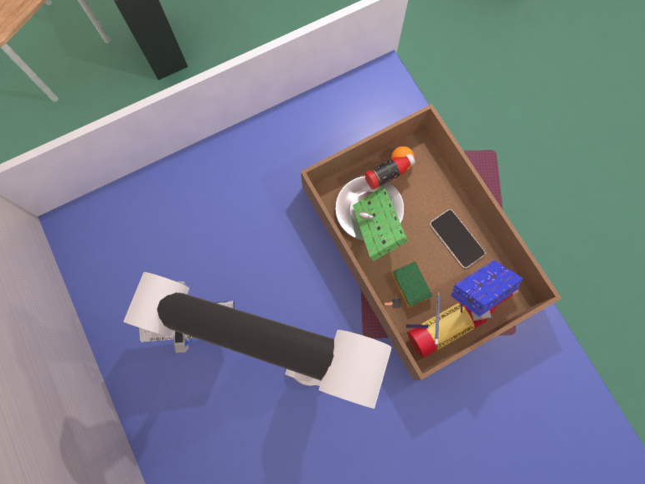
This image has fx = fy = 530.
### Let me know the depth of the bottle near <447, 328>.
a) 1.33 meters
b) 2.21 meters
a)

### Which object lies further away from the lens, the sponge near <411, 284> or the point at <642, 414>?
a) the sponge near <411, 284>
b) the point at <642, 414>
b)

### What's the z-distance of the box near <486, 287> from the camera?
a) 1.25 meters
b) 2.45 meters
a)

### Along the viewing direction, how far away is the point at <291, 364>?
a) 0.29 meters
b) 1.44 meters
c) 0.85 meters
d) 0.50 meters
c)

